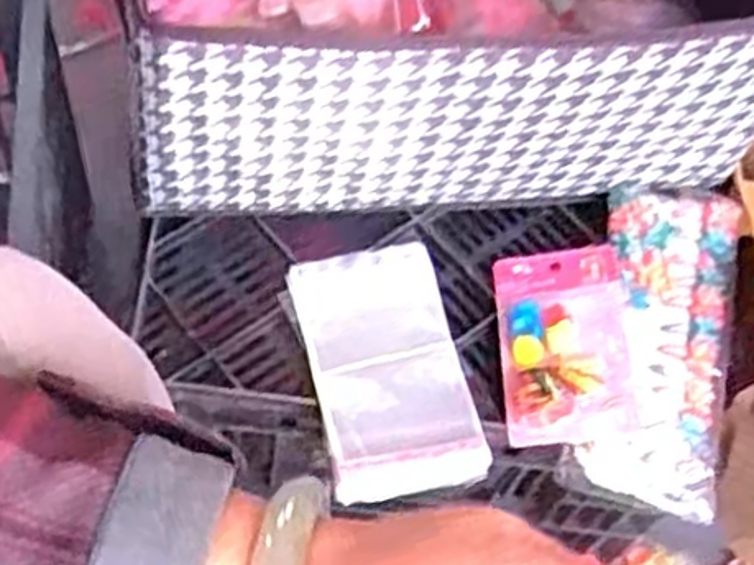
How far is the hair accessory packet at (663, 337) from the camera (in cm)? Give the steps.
Edges: (672, 193), (644, 505)
Real span ≈ 20.2 cm
Span in pixels = √((672 - 644)² + (505 - 193)²) = 313 px
Focal length ≈ 1060 px
Depth = focal length × real span / span in pixels = 1060 × 20.2 / 313 = 68.4 cm
